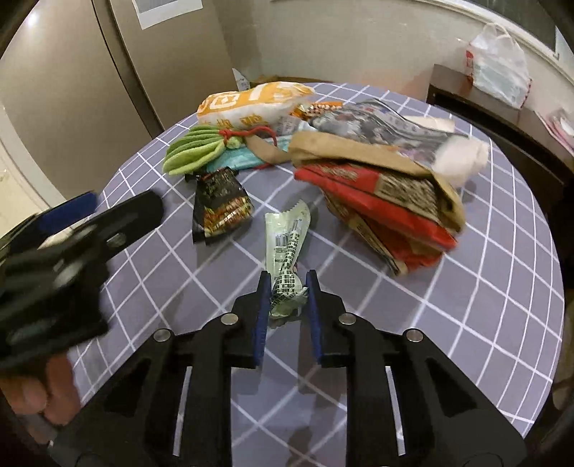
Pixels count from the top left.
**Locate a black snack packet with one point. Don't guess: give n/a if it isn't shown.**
(218, 205)

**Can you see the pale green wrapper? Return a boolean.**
True

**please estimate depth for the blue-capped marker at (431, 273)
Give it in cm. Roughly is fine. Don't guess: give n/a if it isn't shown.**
n/a

